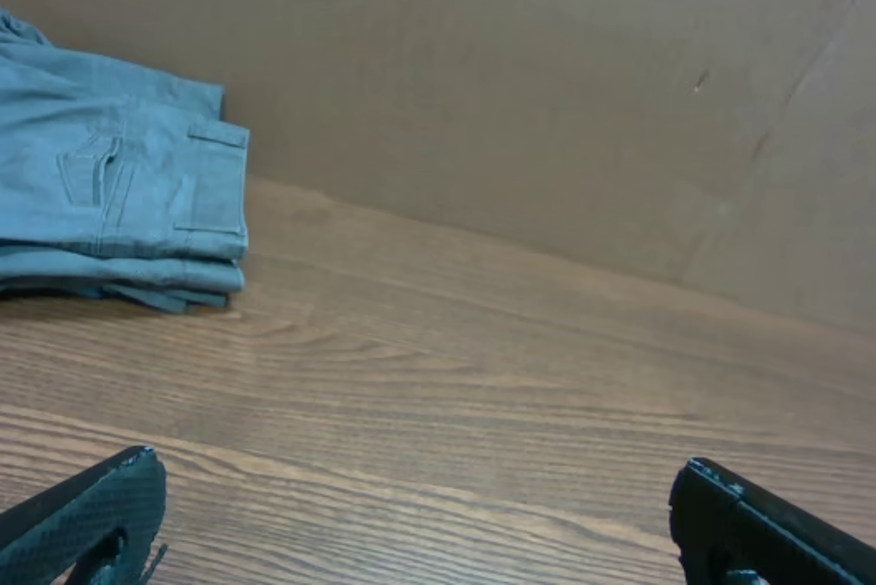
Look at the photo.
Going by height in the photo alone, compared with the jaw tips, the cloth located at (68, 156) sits higher.
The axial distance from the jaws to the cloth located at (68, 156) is 318 millimetres.
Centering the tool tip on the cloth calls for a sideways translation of 258 millimetres to the left.
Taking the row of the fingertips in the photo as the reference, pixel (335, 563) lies below it.
